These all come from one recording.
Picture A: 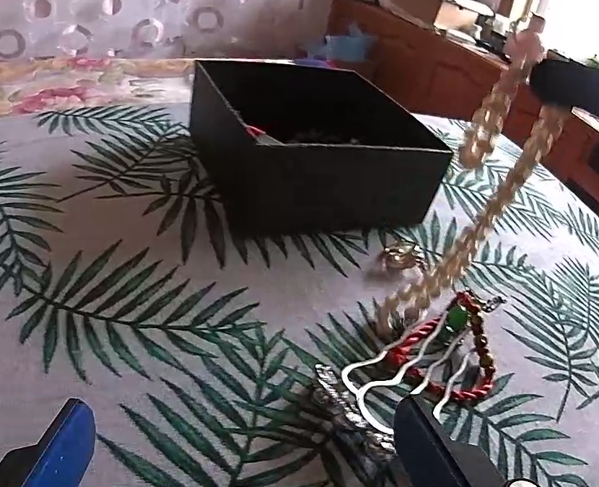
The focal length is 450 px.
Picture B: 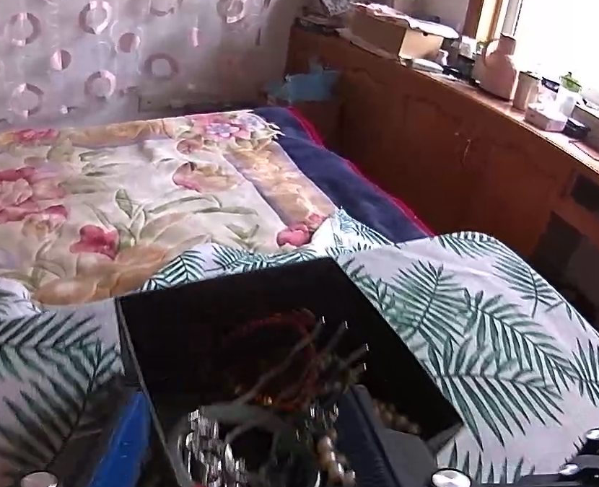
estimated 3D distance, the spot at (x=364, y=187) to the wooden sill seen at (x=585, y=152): 76.9 cm
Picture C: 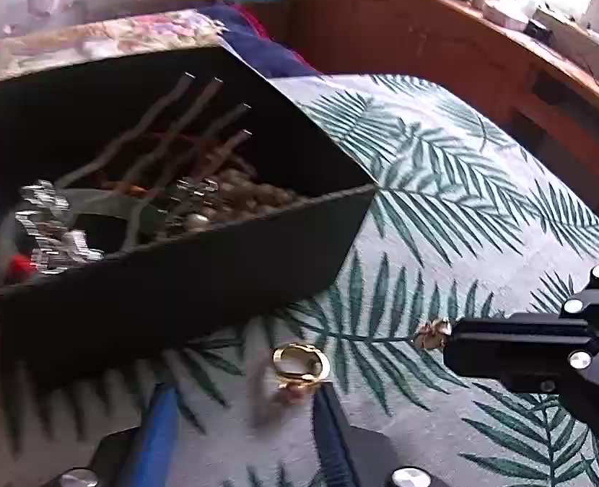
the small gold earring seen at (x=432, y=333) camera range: 15.3 cm
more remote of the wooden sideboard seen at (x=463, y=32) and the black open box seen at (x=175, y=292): the wooden sideboard
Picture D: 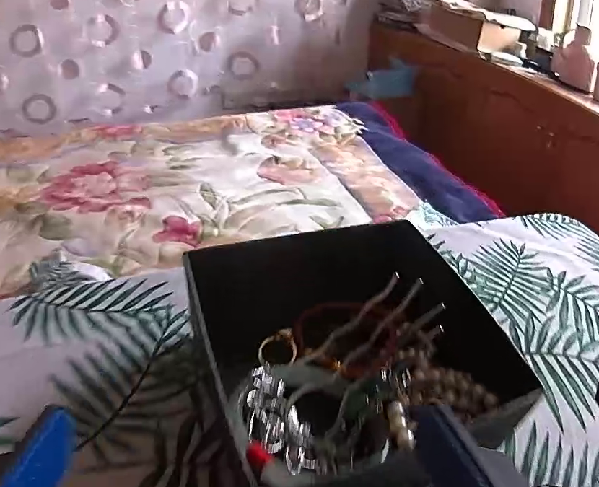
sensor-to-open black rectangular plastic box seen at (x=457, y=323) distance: 21.2 cm
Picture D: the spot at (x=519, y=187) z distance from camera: 144.3 cm
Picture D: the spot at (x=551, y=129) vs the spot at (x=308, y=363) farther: the spot at (x=551, y=129)
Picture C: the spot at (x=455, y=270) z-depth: 22.0 cm
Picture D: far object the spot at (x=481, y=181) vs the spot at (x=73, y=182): the spot at (x=481, y=181)
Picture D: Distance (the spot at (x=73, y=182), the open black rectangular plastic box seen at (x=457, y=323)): 99.4 cm
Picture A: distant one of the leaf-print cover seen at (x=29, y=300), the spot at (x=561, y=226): the spot at (x=561, y=226)
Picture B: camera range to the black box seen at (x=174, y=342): 22.3 cm
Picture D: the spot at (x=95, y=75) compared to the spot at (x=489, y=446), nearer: the spot at (x=489, y=446)
